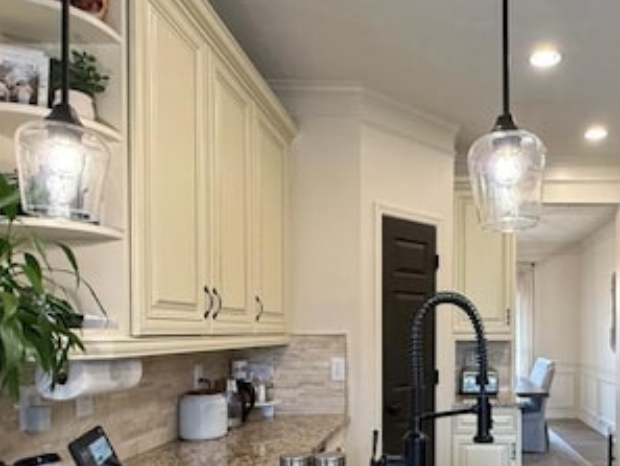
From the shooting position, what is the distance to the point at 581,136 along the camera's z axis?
3948 mm

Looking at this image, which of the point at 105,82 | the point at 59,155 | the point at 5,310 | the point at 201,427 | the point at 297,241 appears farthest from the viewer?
the point at 297,241

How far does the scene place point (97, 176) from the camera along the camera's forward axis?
1585 millimetres

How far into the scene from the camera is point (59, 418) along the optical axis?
6.35ft

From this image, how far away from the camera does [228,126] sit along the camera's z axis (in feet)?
8.51

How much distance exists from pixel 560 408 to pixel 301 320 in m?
6.90

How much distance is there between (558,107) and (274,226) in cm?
183

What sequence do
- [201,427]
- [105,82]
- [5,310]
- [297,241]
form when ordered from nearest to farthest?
[5,310] → [105,82] → [201,427] → [297,241]

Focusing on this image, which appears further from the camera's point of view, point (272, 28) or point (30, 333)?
point (272, 28)

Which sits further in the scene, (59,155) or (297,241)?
(297,241)

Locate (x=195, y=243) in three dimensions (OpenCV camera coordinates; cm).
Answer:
(-37, 5, 220)

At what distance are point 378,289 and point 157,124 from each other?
1750 millimetres

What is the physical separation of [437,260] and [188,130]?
6.74 feet

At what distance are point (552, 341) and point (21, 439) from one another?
8.35 meters

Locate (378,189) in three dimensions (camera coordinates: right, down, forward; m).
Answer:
(0.42, -0.25, 3.54)

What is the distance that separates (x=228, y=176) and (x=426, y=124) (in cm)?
171

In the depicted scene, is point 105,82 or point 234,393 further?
point 234,393

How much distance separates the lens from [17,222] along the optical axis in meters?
1.55

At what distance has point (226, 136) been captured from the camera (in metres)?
2.57

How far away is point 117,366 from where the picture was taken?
188 centimetres

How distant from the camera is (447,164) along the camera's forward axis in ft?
13.0

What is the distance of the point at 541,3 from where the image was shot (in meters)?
2.39

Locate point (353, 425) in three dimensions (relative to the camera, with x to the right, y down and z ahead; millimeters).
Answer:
(243, 1076, 3221)
